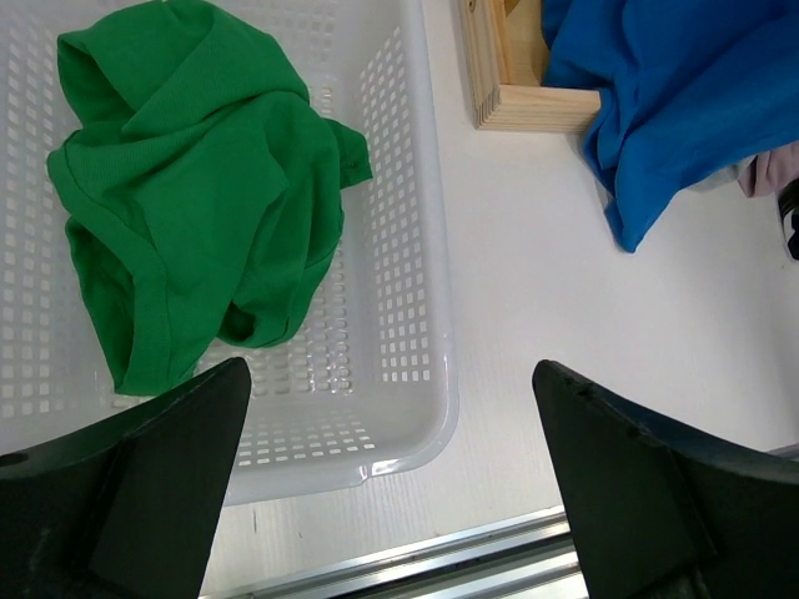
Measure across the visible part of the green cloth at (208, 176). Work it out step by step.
True size ≈ 20.6 cm
Edge pixels: (66, 228), (345, 127)
Size in the image = √((345 − 66)² + (228 − 127)²) = 297 px
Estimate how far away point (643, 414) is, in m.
0.096
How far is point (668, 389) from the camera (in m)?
0.468
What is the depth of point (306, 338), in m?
0.378
